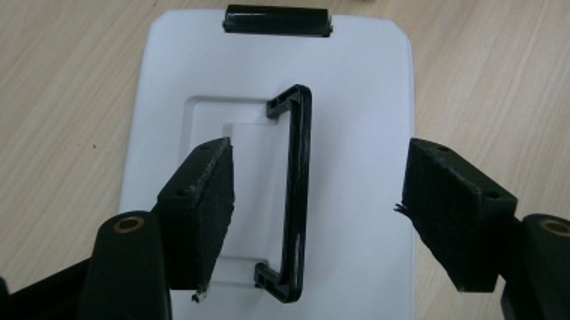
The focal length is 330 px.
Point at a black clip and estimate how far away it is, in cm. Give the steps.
Location: (276, 20)
Endpoints: (224, 18), (330, 23)
Apparent size = sqrt((330 - 224)^2 + (23 - 18)^2) = 106 px
Physical size ≈ 6.8 cm
Distance from the camera = focal length * physical size / apparent size = 330 * 6.8 / 106 = 21.2 cm
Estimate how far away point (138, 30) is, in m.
0.241
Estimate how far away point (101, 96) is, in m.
0.233
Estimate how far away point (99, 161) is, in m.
0.225
